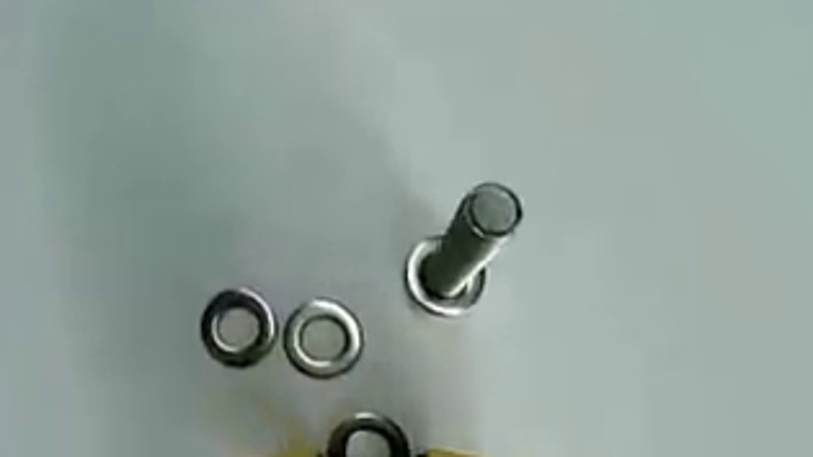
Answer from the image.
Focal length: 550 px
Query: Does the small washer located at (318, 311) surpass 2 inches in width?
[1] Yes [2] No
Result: [2] No
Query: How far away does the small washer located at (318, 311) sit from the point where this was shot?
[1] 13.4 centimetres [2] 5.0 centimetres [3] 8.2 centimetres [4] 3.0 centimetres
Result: [1] 13.4 centimetres
